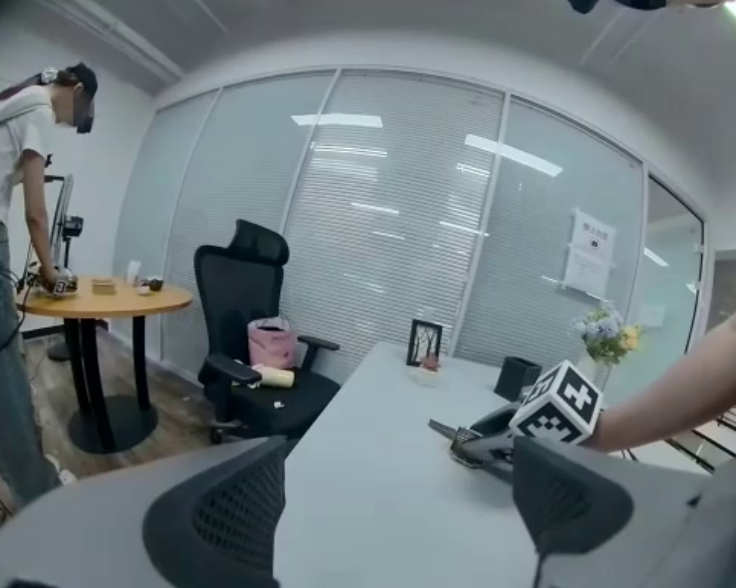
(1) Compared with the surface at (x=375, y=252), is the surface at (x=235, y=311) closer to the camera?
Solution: yes
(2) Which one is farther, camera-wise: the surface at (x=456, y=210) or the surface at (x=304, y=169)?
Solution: the surface at (x=304, y=169)
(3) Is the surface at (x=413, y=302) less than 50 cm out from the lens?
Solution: no
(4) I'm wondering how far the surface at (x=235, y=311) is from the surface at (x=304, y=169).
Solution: 89.0 cm
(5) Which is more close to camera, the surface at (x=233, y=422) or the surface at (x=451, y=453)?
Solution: the surface at (x=451, y=453)
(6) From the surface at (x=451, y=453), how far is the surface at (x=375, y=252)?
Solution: 105.1 cm
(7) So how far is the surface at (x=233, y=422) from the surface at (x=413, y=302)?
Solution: 99.2 cm
